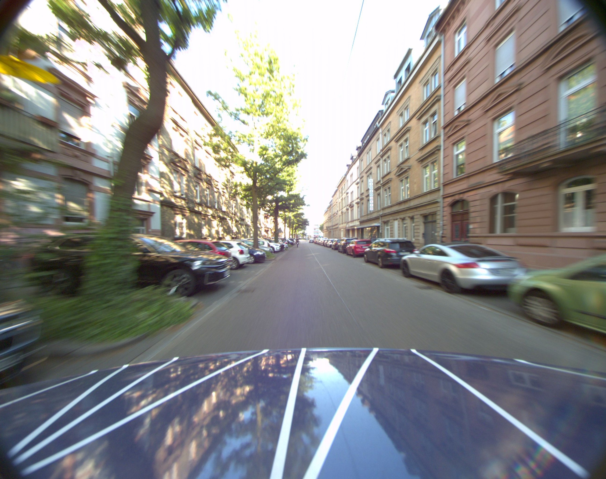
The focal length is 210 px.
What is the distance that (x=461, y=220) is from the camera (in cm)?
1299

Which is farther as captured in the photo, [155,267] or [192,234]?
[192,234]

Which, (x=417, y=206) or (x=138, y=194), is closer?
(x=138, y=194)

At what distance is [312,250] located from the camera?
26.3 metres

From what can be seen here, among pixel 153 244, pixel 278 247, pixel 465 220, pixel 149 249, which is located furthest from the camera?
pixel 278 247

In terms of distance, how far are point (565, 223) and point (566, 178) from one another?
1671mm

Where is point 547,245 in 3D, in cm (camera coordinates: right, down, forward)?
(927, 15, 811)

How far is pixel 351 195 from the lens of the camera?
41.5 meters

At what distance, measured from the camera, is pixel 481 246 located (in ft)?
36.8

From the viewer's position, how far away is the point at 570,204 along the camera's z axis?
357 inches

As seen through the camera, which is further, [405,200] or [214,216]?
[214,216]

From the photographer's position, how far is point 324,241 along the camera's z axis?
45030mm

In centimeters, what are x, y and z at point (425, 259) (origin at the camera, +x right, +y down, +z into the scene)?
(399, 59, 698)

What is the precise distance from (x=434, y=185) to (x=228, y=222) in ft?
80.0

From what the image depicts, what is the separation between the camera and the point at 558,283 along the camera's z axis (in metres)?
3.32

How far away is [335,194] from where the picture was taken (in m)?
62.5

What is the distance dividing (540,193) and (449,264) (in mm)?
6378

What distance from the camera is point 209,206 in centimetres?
2409

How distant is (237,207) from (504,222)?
30900 mm

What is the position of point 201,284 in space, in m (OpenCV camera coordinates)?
(-2.66, 1.11, 5.51)

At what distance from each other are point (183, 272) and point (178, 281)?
44 cm

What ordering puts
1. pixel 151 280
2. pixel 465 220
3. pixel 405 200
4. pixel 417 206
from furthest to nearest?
pixel 405 200
pixel 417 206
pixel 465 220
pixel 151 280

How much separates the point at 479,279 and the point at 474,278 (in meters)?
0.08
